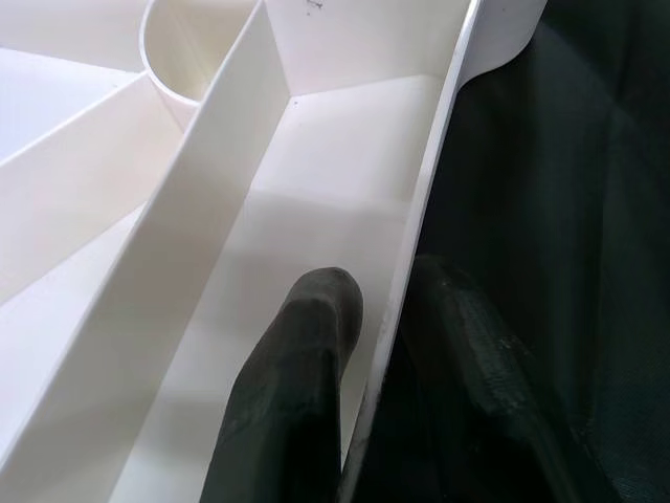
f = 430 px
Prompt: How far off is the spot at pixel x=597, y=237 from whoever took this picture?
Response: 13.1 centimeters

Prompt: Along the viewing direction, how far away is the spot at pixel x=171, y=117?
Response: 15.4 centimeters

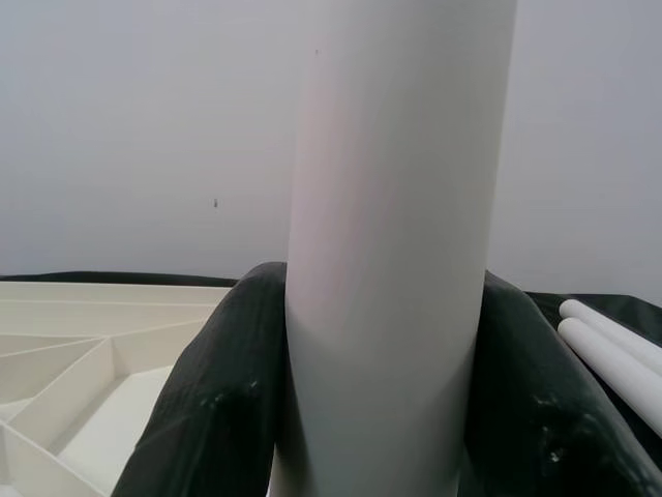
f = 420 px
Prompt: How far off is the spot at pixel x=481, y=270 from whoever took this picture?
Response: 6.6 centimeters

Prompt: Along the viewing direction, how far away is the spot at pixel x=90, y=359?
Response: 32.1 centimeters

